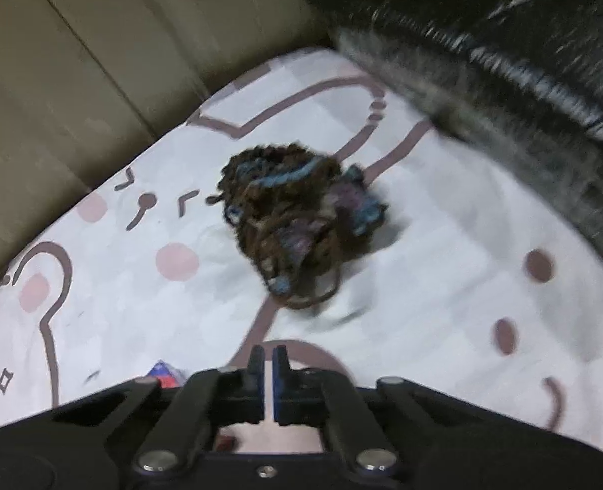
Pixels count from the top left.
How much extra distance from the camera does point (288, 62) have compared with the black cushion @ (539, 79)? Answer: Looks like 18.4 cm.
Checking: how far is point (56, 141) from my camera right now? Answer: Looks like 29.8 cm.
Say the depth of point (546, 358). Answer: That's 15.0 cm.
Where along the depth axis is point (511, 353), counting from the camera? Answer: I'd estimate 15.7 cm.
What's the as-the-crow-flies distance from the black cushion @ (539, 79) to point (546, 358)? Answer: roughly 13.8 cm
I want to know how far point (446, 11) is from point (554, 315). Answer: Somewhere around 19.3 cm.
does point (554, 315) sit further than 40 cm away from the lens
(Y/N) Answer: N.
